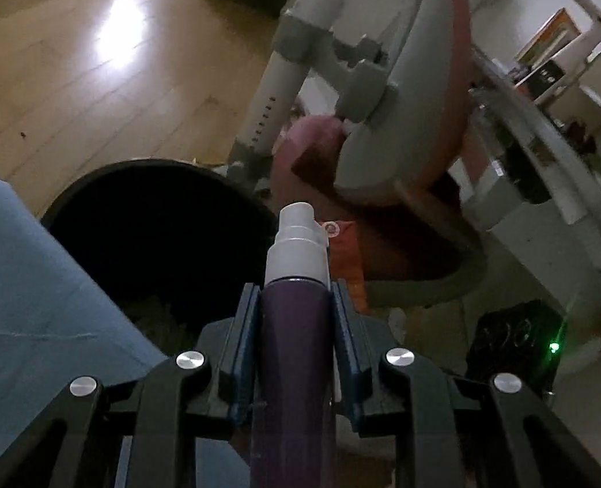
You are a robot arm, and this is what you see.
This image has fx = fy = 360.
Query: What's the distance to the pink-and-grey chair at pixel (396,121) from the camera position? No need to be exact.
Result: 46 cm
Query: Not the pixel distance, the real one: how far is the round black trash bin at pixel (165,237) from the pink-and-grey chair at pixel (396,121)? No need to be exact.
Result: 35 cm
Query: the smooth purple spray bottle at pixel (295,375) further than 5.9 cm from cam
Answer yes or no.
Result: yes
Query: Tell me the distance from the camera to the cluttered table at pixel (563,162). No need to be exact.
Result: 24 cm
